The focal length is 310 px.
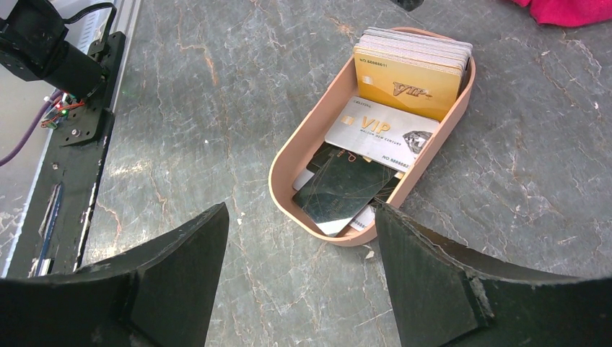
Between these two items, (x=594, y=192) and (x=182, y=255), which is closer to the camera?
(x=182, y=255)

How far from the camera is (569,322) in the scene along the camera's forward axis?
0.148ft

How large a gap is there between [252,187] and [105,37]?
16.23 inches

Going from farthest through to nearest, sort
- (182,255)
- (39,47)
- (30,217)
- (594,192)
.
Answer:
(30,217), (39,47), (594,192), (182,255)

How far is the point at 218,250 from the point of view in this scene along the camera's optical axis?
130 millimetres

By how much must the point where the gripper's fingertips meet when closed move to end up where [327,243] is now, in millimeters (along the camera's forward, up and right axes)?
(117, -42, 21)

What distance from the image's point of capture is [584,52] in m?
0.249

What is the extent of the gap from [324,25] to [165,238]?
33.0 cm

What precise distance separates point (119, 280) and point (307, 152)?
22.9cm

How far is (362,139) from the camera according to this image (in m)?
0.274

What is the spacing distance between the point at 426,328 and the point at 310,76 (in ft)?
0.962

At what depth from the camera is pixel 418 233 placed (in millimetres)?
102

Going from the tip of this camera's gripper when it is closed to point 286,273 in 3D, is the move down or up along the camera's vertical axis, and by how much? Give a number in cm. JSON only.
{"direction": "down", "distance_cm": 6.8}

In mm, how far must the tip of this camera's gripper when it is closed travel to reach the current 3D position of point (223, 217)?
36

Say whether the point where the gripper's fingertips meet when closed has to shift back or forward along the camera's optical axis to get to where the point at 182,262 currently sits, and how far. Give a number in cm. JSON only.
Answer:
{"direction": "back", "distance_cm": 5.7}

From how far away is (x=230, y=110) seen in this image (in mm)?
363

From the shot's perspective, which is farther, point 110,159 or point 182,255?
point 110,159

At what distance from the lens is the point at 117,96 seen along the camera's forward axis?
45.4 cm

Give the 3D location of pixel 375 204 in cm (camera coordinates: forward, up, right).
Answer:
(25.6, -2.4, 5.8)

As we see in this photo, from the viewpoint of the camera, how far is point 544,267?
0.208 meters

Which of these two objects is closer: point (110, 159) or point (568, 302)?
point (568, 302)

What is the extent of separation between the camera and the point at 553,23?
256 mm

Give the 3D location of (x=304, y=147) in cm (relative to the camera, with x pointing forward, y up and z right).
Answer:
(28.1, 2.4, 0.0)

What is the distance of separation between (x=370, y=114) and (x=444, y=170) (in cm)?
8.0

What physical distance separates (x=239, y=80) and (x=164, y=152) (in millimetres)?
125

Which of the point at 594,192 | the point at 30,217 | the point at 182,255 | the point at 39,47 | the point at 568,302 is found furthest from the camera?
the point at 30,217

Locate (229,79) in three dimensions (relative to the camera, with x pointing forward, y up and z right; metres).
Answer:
(0.383, 0.117, -0.092)
